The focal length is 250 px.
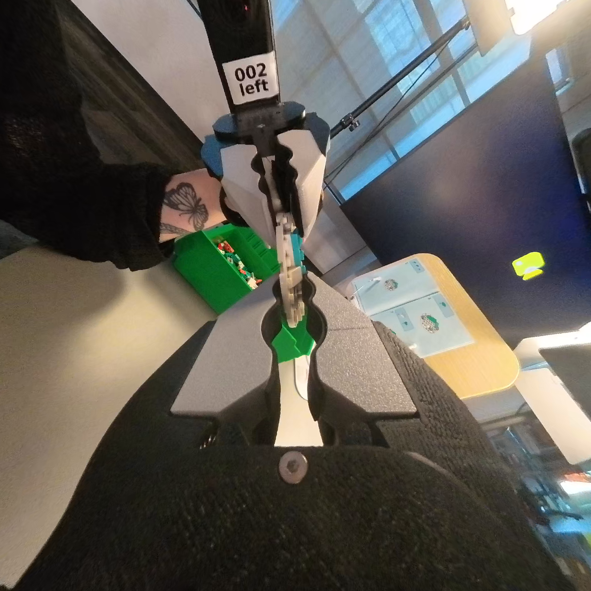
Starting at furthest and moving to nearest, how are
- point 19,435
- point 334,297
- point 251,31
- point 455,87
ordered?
point 455,87 → point 19,435 → point 251,31 → point 334,297

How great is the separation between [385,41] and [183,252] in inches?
108.15

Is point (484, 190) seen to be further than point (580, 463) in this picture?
Yes

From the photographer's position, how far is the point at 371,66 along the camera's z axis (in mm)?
2129

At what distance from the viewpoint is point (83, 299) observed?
0.304 metres

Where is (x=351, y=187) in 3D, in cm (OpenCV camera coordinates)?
(61.5, -117.9, 270.1)

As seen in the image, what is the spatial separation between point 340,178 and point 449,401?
2920 millimetres

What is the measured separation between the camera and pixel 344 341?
8.6cm

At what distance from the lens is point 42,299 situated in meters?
0.273

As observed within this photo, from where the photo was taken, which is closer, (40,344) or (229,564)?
(229,564)

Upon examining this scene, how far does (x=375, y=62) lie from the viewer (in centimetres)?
211.5

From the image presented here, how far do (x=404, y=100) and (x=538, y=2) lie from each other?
2125 mm

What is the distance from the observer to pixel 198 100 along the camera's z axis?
2.281m

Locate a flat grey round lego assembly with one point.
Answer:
(287, 267)

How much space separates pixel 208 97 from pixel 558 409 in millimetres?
3008

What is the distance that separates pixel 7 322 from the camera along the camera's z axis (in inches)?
9.56

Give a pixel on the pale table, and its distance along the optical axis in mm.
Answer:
(79, 320), 290 mm

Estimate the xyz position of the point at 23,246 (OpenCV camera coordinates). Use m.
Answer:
(-0.322, -0.058, 0.293)

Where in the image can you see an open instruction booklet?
(412, 313)

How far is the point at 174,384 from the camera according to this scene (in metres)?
0.072
